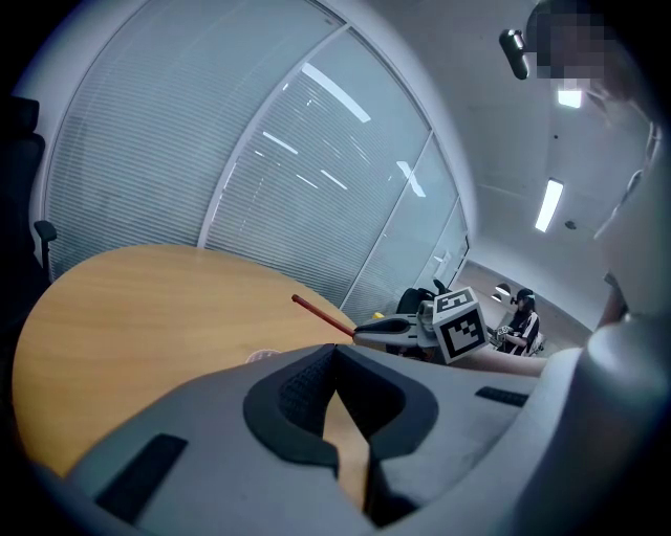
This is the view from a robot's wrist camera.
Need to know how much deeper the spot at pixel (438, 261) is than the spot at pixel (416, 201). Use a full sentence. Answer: Measured from the camera, the spot at pixel (438, 261) sits behind the spot at pixel (416, 201) by 0.80 m.
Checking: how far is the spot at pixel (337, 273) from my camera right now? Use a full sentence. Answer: Along the camera's viewing axis, the spot at pixel (337, 273) is 1.18 m out.
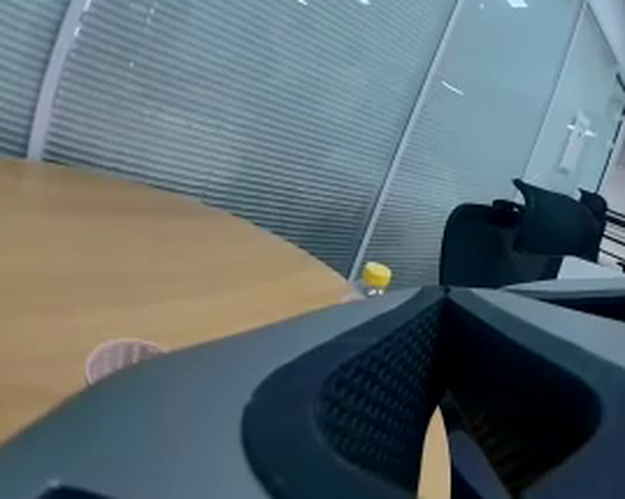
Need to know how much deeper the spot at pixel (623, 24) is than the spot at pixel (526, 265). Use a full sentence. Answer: Measured from the camera, the spot at pixel (623, 24) sits behind the spot at pixel (526, 265) by 0.80 m.
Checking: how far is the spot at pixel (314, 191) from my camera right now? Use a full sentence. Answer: Along the camera's viewing axis, the spot at pixel (314, 191) is 1.22 m out.
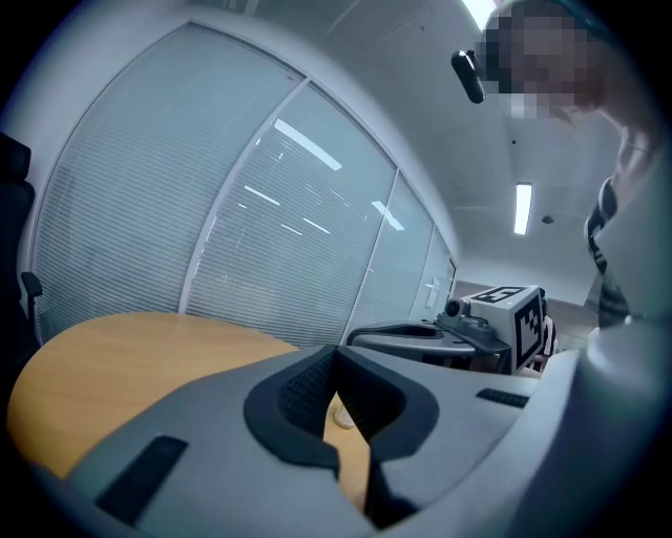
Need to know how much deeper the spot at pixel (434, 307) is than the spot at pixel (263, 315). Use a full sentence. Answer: Measured from the camera, the spot at pixel (434, 307) sits behind the spot at pixel (263, 315) by 1.61 m.
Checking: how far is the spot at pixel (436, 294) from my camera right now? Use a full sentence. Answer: Along the camera's viewing axis, the spot at pixel (436, 294) is 2.41 m out.
